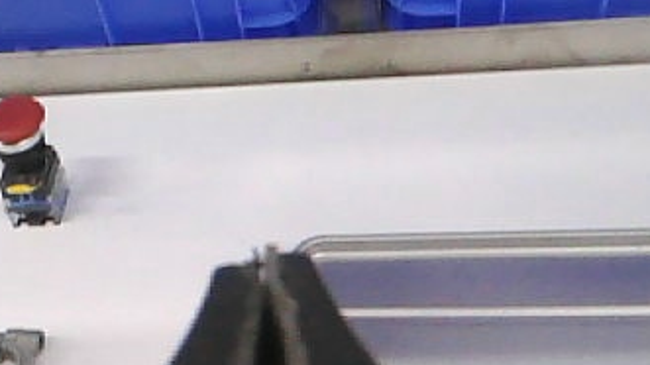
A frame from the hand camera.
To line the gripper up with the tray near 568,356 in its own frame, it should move 14.8cm right and 22.0cm down.
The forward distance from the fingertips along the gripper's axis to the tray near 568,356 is 28.9cm.
